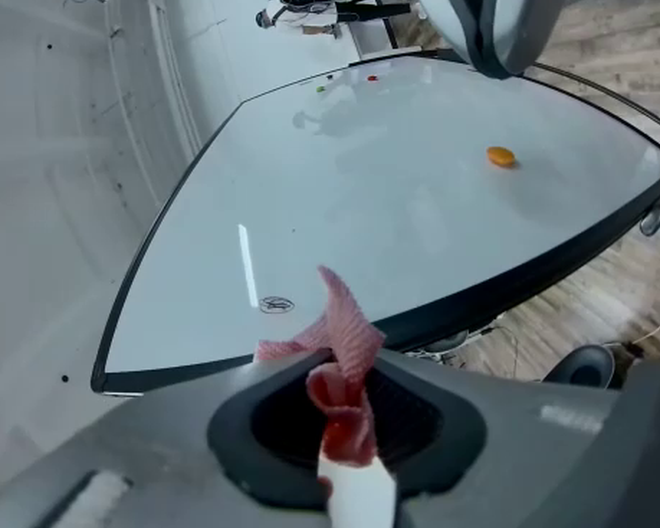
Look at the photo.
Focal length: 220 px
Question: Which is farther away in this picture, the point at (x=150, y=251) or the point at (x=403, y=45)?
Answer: the point at (x=403, y=45)

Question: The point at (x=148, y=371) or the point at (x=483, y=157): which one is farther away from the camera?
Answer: the point at (x=483, y=157)

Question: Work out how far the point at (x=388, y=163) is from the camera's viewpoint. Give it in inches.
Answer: 8.7 inches

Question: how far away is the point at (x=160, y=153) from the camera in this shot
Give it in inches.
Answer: 84.4 inches

